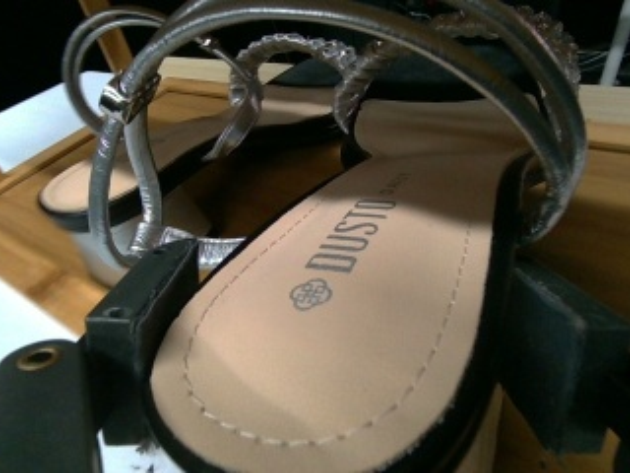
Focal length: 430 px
Query: How far from the camera would you say point (20, 403) is? Measure in inches. Tell me briefly.
Result: 2.1 in from the camera.
Query: From the camera, how far is point (278, 259)? Measure in inches. Answer in a sentence.
Result: I'd say 3.4 in.
Query: Order point (394, 227) and point (556, 371) by distance to the camera: which is closest? Answer in a sentence.
Result: That would be point (556, 371).
Query: Depth comparison between point (268, 375) and point (605, 119): which is farther? Answer in a sentence.
Result: I think point (605, 119).
Query: Work out how far point (377, 387) is from the camera's viewpoint. Measure in inches. Tell me briefly.
Result: Looks like 2.4 in.
Query: how far apart point (278, 259) and point (605, 119)
Measure in inches. Tell me briefly.
Result: Estimated: 9.7 in.
